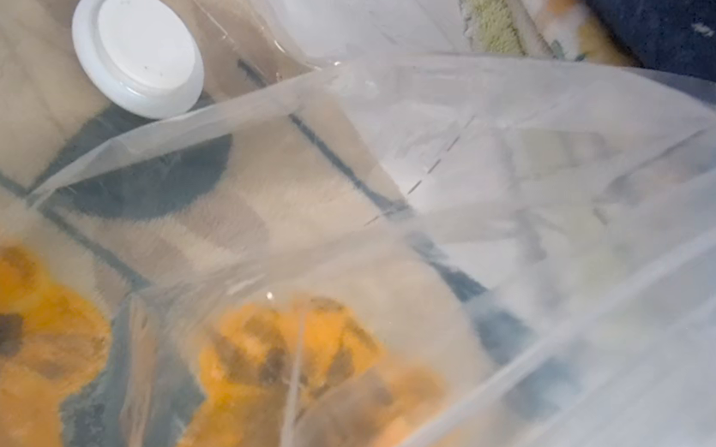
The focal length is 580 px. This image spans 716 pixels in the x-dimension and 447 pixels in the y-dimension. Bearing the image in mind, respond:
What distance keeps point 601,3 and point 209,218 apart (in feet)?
0.78

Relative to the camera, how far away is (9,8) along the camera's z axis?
232mm

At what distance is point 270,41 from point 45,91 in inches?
4.88

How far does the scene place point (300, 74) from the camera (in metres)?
0.31

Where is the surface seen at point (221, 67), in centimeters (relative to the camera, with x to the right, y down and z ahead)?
(-6.7, -6.9, 28.4)

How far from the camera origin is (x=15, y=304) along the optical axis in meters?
0.19

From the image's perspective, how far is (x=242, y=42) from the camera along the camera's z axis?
300 millimetres

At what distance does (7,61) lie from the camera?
0.726 ft

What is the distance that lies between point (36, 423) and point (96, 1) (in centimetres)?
16.4

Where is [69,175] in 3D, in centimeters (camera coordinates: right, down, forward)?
(-11.2, -1.8, 21.4)

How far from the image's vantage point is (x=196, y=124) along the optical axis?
0.26 m

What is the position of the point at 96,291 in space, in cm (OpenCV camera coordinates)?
(-9.8, 2.3, 20.2)

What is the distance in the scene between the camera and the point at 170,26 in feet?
0.84

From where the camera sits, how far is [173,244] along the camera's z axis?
22.5 cm

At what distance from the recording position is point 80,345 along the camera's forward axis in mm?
191

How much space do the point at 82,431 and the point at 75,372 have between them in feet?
0.06
